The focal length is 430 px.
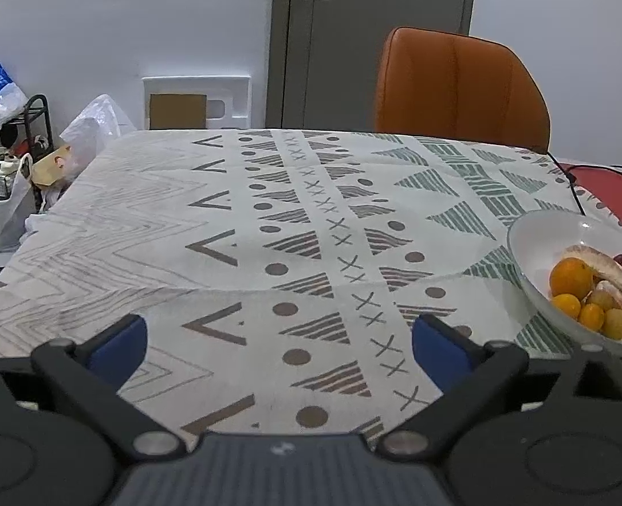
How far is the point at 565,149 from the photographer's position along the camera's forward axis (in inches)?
46.29

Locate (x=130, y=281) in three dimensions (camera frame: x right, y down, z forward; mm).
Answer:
(-138, 24, 307)

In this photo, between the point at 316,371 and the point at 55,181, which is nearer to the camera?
the point at 316,371

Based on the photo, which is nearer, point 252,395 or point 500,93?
point 252,395

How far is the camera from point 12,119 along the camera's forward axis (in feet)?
4.601

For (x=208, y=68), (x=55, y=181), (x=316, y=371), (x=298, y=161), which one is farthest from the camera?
(x=208, y=68)

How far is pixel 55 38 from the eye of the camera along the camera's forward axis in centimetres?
139.3

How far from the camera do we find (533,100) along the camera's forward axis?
867mm

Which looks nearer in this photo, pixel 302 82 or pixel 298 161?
pixel 298 161

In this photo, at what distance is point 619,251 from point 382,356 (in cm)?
30.9

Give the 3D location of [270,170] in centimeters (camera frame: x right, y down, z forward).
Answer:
(-4.8, -9.7, 49.5)

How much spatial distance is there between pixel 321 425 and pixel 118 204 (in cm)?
30.0

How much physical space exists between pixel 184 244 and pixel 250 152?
222 mm

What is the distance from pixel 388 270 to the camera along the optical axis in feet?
1.183

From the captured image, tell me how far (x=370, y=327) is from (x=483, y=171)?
1.172ft

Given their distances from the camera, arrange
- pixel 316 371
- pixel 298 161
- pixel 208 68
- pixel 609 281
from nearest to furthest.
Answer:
pixel 316 371
pixel 609 281
pixel 298 161
pixel 208 68

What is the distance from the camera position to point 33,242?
0.331 metres

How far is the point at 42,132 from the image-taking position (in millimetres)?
1583

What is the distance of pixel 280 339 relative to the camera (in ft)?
0.939

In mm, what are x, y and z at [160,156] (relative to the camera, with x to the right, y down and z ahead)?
(-189, -120, 503)

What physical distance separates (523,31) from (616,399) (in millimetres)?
1646

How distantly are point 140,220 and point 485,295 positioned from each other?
0.316 meters

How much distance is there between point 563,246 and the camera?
1.284 feet
